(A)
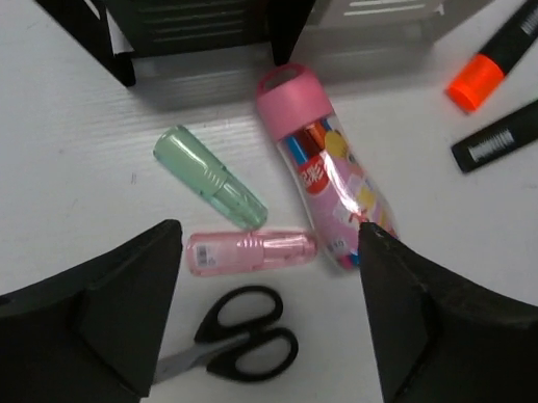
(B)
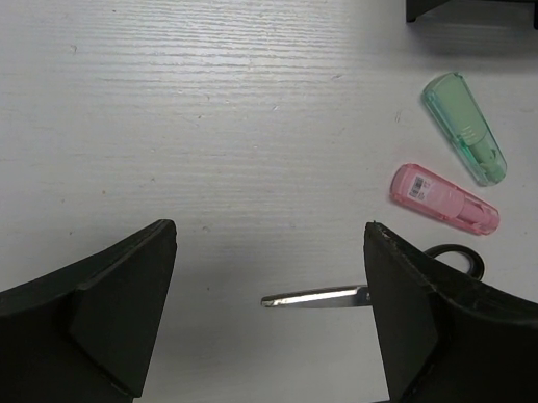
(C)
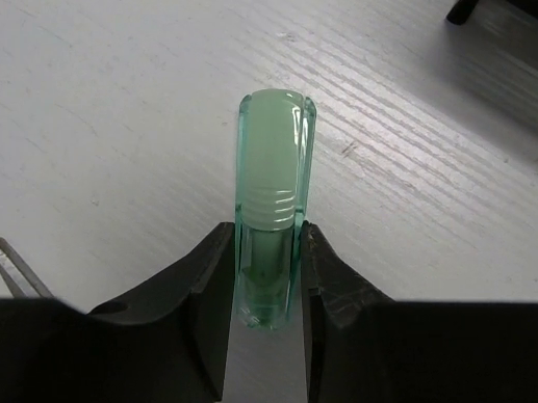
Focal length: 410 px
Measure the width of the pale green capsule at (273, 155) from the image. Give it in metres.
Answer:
0.025 metres
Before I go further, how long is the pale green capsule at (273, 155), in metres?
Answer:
0.086 metres
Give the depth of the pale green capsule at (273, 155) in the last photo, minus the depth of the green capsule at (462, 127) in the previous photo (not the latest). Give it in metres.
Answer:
-0.122 metres
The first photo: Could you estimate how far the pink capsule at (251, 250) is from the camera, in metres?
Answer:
0.269 metres
